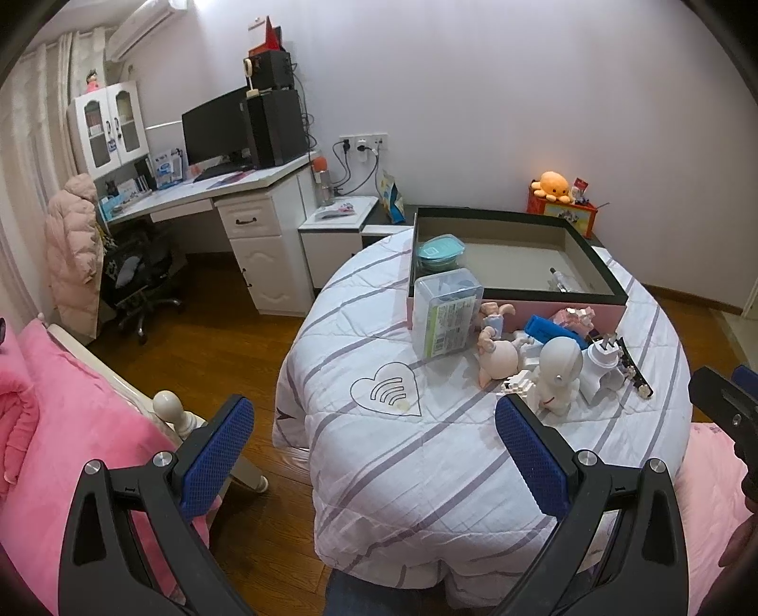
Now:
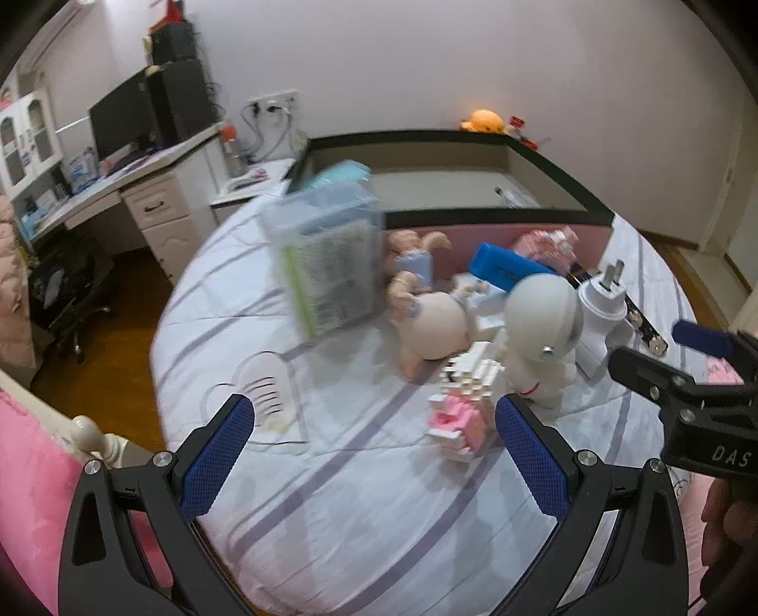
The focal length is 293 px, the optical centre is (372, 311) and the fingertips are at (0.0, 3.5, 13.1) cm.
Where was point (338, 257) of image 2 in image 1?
[456, 314]
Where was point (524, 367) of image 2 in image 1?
[547, 388]
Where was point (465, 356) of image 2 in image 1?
[515, 376]
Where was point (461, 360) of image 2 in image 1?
[513, 378]
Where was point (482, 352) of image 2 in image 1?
[524, 375]
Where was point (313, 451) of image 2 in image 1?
[425, 421]
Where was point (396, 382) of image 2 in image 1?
[475, 389]
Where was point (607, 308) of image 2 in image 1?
[603, 360]
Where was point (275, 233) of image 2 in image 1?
[431, 298]
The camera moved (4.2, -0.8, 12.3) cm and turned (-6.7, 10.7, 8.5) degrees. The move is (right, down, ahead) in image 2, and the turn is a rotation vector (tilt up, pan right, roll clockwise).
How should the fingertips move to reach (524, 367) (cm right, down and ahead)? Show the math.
Same point in image 1: (547, 388)
Lens distortion: too large to triangulate
Depth ≈ 12.9 cm
Right of the camera ≈ 7.5 cm
Down from the camera ≈ 2.7 cm
From the fingertips = (right, down, depth) − fingertips = (7.5, 2.7, 12.9) − (0.0, 3.5, 13.1) = (7.5, -0.8, -0.2) cm
Between the fingers? no
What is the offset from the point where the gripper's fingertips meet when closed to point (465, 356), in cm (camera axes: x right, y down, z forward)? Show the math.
Same point in image 1: (515, 376)
Lens distortion: too large to triangulate
Depth ≈ 13.4 cm
Right of the camera ≈ 4.5 cm
Down from the camera ≈ 2.1 cm
From the fingertips = (right, down, depth) − fingertips = (4.5, 2.1, 13.4) − (0.0, 3.5, 13.1) = (4.5, -1.4, 0.3) cm
Between the fingers? maybe
